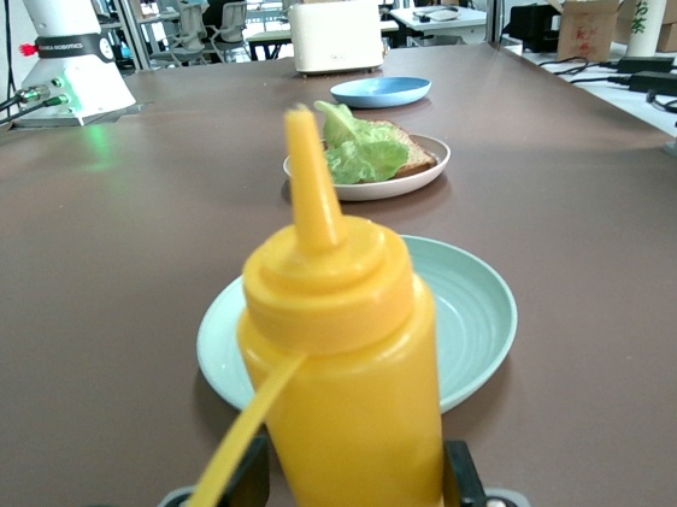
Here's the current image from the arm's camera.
Which is farther from the gripper's fingertips, the lettuce leaf or the plate at <472, 295>? the lettuce leaf
Name the object, the bread slice or the yellow squeeze bottle, that is closer to the gripper's fingertips. the yellow squeeze bottle
